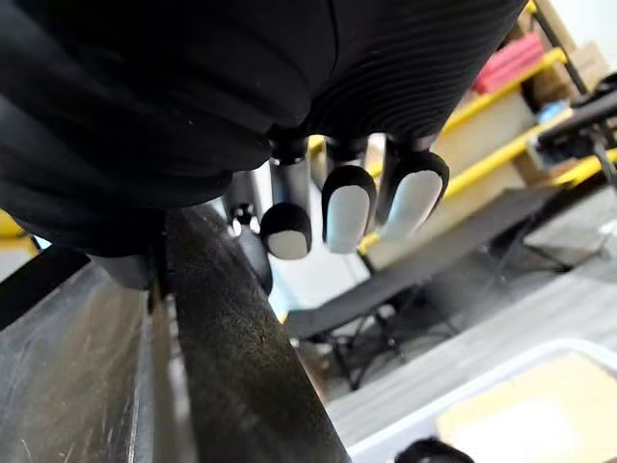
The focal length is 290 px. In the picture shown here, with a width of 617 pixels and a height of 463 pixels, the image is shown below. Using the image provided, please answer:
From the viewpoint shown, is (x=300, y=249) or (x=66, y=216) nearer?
(x=66, y=216)

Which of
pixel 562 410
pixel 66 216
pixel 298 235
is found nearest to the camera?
pixel 66 216

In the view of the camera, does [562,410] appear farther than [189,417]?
Yes

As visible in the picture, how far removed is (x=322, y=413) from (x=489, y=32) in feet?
0.36

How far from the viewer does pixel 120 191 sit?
60 mm

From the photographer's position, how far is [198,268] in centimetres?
8.1

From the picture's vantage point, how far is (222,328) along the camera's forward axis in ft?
0.23

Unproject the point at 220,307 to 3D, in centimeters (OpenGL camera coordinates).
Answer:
(-2.1, -1.7, -7.5)

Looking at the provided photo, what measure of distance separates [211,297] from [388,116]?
0.234 feet

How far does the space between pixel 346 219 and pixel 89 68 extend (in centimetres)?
9.0

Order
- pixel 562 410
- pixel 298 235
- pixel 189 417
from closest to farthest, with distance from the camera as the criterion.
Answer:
pixel 189 417, pixel 298 235, pixel 562 410

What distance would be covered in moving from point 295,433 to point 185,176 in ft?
0.21

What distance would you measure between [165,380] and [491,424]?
1.478 feet

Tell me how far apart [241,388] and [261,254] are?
64 millimetres

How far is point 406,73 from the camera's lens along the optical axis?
2.76 inches

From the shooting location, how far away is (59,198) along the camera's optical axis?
0.06m

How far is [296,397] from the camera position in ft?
0.26

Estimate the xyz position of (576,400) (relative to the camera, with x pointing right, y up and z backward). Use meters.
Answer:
(0.317, -0.181, -0.329)

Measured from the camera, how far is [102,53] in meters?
0.04

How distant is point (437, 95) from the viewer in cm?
7.9

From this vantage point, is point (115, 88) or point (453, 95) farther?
point (453, 95)

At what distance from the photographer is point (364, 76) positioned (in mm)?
70

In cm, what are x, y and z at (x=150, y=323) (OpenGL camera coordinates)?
(-3.2, -1.7, -6.3)
